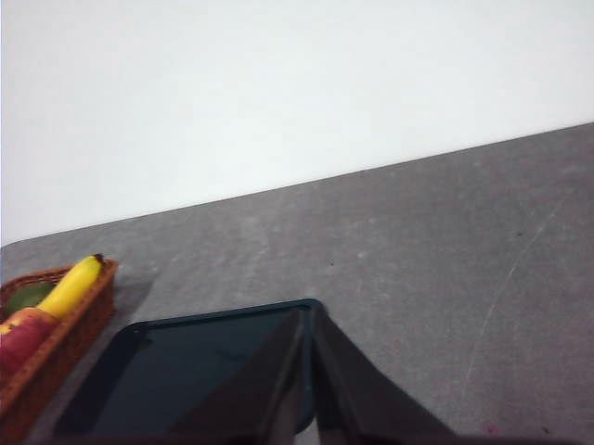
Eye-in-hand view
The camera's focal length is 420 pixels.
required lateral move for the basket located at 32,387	left
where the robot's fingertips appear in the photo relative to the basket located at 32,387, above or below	above
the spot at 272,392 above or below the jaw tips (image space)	below
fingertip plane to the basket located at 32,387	23 centimetres
